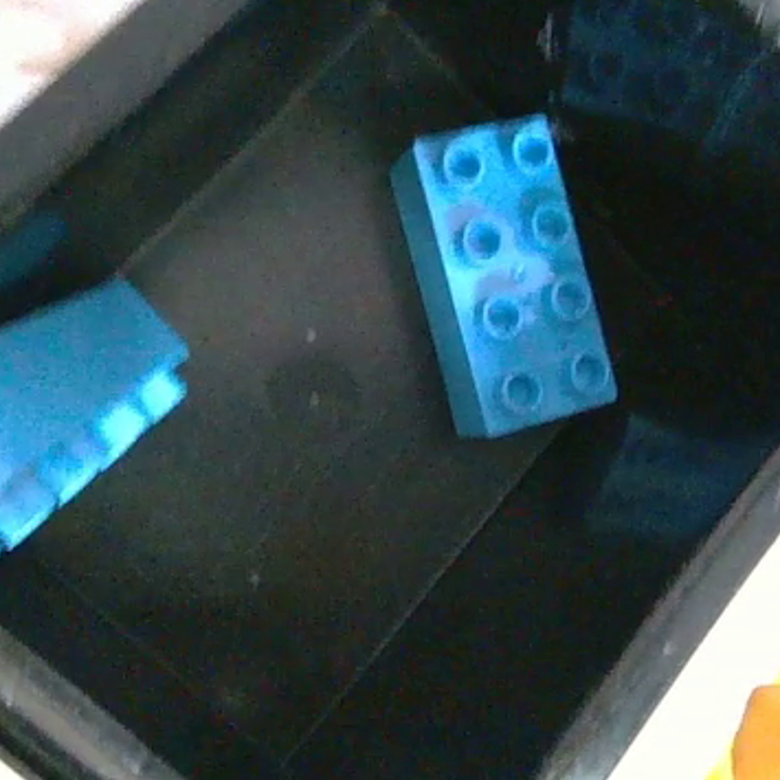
sensor-to-black bin @ x=332, y=651 distance: 19.1 cm
length of the blue lego @ x=484, y=205: 6.5 cm
width (the blue lego @ x=484, y=205): 3.5 cm
viewer distance to the blue lego @ x=484, y=205: 18.4 cm
